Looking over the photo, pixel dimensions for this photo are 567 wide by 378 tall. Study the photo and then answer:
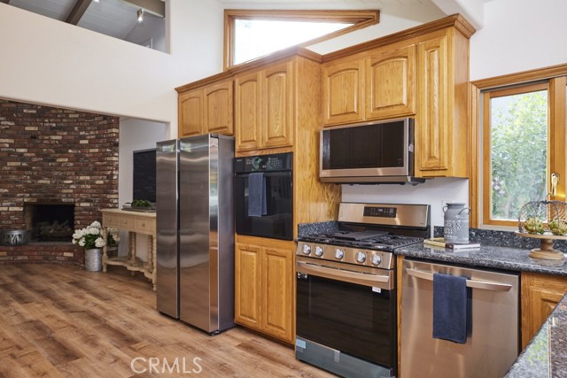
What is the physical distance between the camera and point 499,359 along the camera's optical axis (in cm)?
195

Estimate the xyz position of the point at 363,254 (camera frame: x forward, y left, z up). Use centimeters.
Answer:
(244, -52, -43)

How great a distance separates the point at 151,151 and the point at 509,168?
4755mm

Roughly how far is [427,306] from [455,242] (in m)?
0.49

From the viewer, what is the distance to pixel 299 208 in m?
2.91

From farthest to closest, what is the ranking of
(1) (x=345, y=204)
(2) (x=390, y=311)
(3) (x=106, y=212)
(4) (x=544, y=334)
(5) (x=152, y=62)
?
1. (3) (x=106, y=212)
2. (5) (x=152, y=62)
3. (1) (x=345, y=204)
4. (2) (x=390, y=311)
5. (4) (x=544, y=334)

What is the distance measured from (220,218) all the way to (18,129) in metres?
5.00

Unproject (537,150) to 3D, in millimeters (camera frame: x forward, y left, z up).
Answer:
(2480, -1671, 251)

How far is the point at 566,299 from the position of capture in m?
1.39

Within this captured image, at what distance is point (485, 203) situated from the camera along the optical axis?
264 cm

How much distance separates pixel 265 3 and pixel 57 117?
4.31 metres

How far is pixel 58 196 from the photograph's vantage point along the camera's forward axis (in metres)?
6.30

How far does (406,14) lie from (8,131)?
635cm

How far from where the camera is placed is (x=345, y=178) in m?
2.92

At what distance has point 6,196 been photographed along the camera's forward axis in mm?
6195

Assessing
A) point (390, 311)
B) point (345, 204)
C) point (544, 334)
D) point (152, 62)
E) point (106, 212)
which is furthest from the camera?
point (106, 212)

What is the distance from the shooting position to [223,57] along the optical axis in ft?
15.1

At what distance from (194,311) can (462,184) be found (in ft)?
8.01

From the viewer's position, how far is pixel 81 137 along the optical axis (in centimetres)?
634

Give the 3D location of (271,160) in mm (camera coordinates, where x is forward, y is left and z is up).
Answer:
(3049, 97, 229)

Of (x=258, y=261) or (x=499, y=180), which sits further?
(x=258, y=261)

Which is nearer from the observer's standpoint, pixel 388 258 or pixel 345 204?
pixel 388 258

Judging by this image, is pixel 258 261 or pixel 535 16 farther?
pixel 258 261
